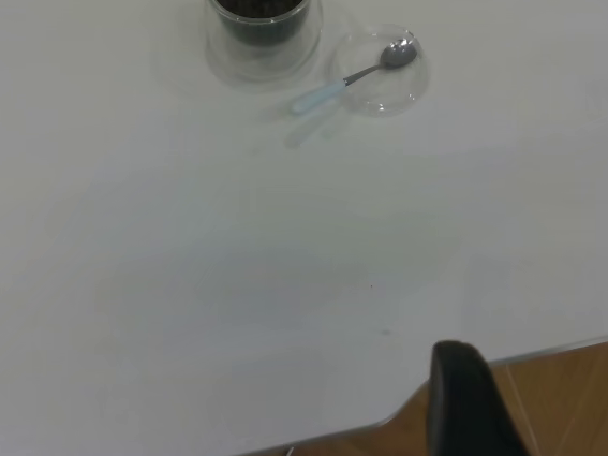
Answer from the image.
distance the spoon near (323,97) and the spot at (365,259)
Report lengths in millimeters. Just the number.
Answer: 154
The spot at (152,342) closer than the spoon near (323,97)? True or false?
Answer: True
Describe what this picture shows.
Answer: A white tabletop holds a clear glass container with dark contents and a small spoon with a light blue handle resting on a clear round dish, with a brown wood-like surface below the table's edge and a blurry dark gripper finger at the bottom.
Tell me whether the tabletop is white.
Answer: Yes, the tabletop is white.
